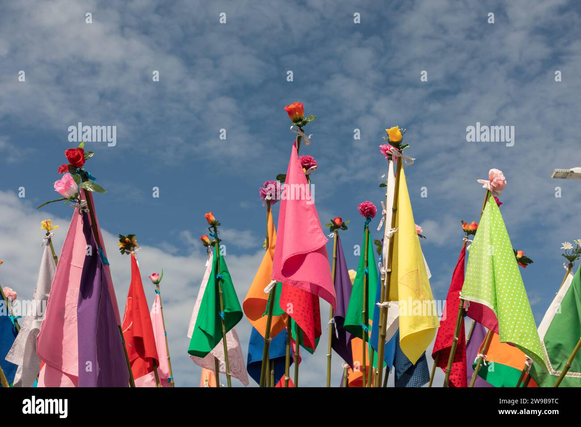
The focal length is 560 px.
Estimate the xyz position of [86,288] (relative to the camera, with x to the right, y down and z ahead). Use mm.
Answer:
(-1767, 654, 4848)

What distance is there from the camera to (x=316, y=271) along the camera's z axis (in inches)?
209

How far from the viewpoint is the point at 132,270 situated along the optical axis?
7.15m

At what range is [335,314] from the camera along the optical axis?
6.93 metres

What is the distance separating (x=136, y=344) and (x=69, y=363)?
2287mm

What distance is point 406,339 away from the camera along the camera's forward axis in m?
5.08

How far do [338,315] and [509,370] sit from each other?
2141mm

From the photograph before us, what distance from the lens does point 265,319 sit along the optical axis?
21.4ft

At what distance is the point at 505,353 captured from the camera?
6.55 meters

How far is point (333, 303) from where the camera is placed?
17.7 feet

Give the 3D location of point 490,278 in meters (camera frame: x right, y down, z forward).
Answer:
(1.82, 0.59, 5.07)

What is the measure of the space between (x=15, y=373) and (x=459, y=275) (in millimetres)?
6258

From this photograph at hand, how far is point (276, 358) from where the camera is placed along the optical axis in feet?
22.9

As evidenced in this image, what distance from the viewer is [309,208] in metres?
5.59

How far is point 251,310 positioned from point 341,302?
3.84ft

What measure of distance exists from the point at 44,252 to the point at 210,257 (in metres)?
2.16

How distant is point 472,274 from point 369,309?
64.7 inches

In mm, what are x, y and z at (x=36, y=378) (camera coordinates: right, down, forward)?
(-3068, 2003, 6758)
